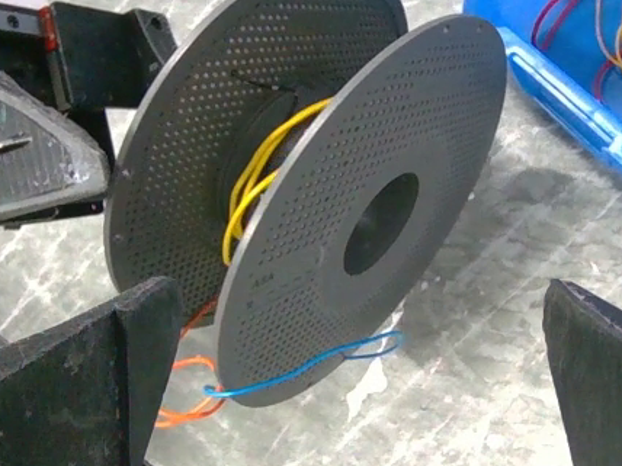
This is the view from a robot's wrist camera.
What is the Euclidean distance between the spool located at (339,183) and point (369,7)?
About 10.8 centimeters
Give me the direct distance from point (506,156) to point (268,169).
About 16.8 centimeters
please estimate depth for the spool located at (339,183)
About 22.6 centimeters
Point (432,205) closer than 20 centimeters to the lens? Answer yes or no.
No
